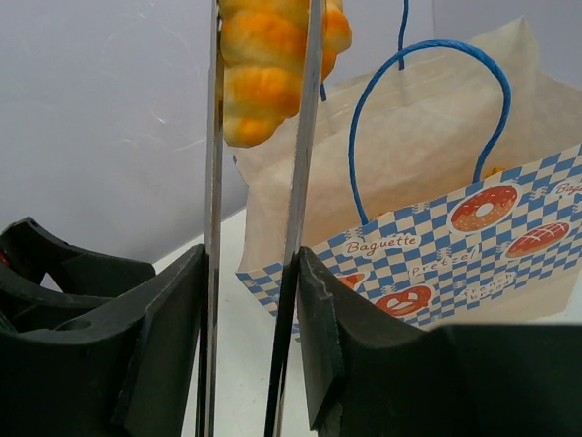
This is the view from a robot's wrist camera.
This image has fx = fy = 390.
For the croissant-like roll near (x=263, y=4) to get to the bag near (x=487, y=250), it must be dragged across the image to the right.
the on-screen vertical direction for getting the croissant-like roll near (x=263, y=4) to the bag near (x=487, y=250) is down
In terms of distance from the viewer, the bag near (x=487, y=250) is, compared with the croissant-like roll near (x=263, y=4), farther.
